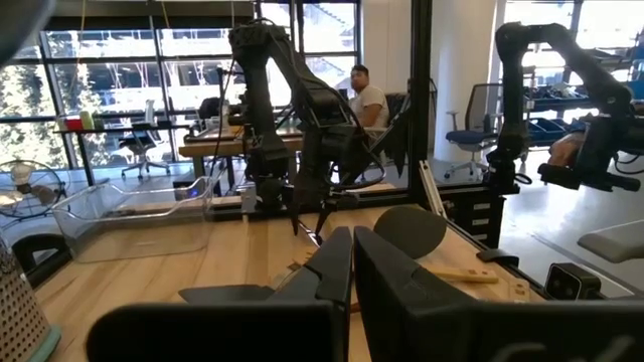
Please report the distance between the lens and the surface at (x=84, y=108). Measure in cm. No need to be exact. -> roughly 371 cm
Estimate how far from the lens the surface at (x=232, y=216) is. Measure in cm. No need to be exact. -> roughly 75 cm
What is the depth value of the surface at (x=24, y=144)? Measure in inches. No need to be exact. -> roughly 145 in
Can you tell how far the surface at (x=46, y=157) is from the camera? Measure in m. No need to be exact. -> roughly 3.72 m
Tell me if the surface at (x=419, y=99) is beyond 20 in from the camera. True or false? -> true
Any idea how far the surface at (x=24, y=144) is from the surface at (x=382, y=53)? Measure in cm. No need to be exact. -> roughly 430 cm
